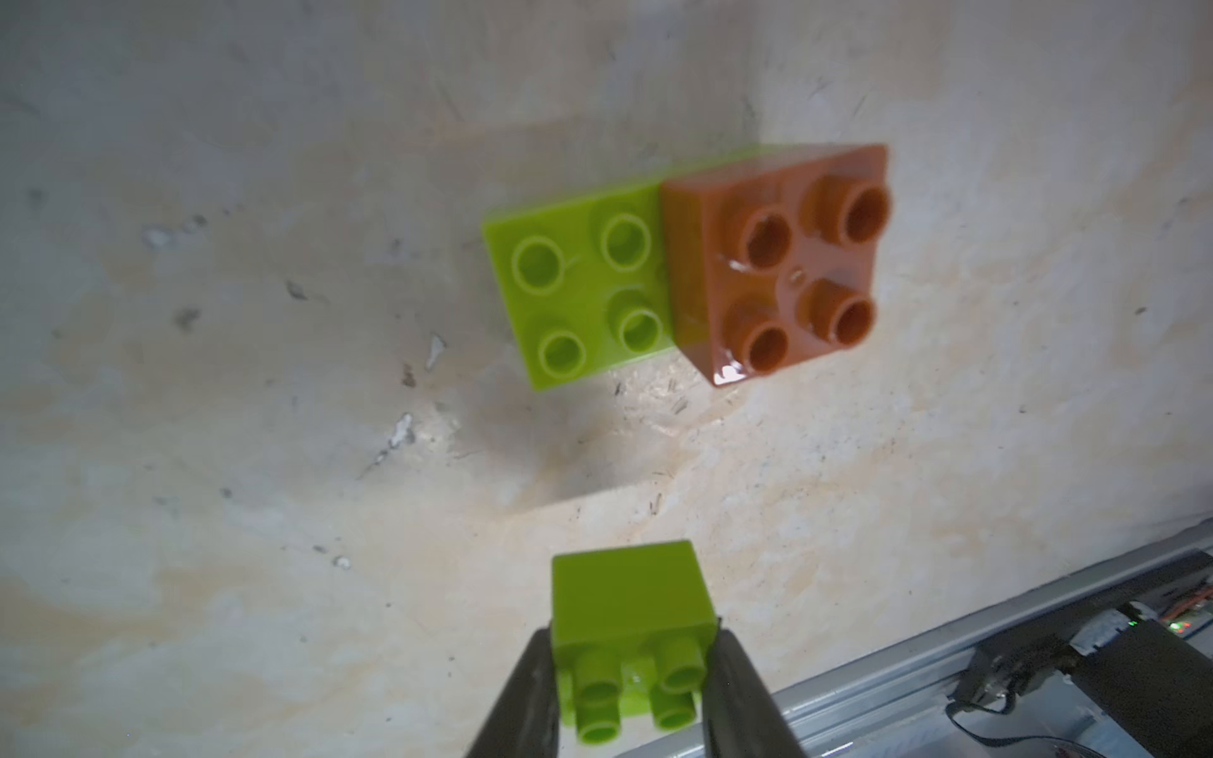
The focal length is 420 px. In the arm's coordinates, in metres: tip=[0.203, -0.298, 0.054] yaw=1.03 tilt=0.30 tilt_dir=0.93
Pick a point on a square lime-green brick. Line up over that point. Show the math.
Square lime-green brick: at (630, 604)
Where the gripper would land: (619, 638)
Offset right in the picture ≈ 0.001 m
Offset up in the picture ≈ 0.016 m
Picture right, in the arm's axes = (cos(yaw), sin(yaw)) = (cos(1.03), sin(1.03)) = (0.515, 0.857)
Picture up, in the arm's axes = (-sin(yaw), cos(yaw)) = (-0.857, 0.515)
Move = offset right * picture right + offset up * picture up = 0.001 * (0.515, 0.857) + 0.016 * (-0.857, 0.515) = (-0.013, 0.009) m
Goal = tip + move = (0.203, -0.298) + (-0.013, 0.009) = (0.190, -0.289) m
Distance to move = sqrt((-0.013)^2 + 0.009^2) = 0.016 m
Lined up before the move (within 0.02 m)? 0.016 < 0.02, so yes
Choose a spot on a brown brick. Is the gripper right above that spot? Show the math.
Brown brick: at (781, 256)
Where the gripper would land: (619, 638)
Offset right in the picture ≈ 0.027 m
Offset up in the picture ≈ 0.076 m
Picture right, in the arm's axes = (cos(yaw), sin(yaw)) = (cos(1.03), sin(1.03)) = (0.515, 0.857)
Picture up, in the arm's axes = (-sin(yaw), cos(yaw)) = (-0.857, 0.515)
Move = offset right * picture right + offset up * picture up = 0.027 * (0.515, 0.857) + 0.076 * (-0.857, 0.515) = (-0.051, 0.062) m
Goal = tip + move = (0.203, -0.298) + (-0.051, 0.062) = (0.152, -0.236) m
Distance to move = sqrt((-0.051)^2 + 0.062^2) = 0.080 m
Lined up (within 0.02 m)? 0.080 >= 0.02, so no
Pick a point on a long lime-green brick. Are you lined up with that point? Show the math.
Long lime-green brick: at (577, 295)
Where the gripper would land: (619, 638)
Offset right in the picture ≈ -0.001 m
Offset up in the picture ≈ 0.067 m
Picture right, in the arm's axes = (cos(yaw), sin(yaw)) = (cos(1.03), sin(1.03)) = (0.515, 0.857)
Picture up, in the arm's axes = (-sin(yaw), cos(yaw)) = (-0.857, 0.515)
Move = offset right * picture right + offset up * picture up = -0.001 * (0.515, 0.857) + 0.067 * (-0.857, 0.515) = (-0.058, 0.034) m
Goal = tip + move = (0.203, -0.298) + (-0.058, 0.034) = (0.145, -0.264) m
Distance to move = sqrt((-0.058)^2 + 0.034^2) = 0.067 m
Lined up (within 0.02 m)? 0.067 >= 0.02, so no
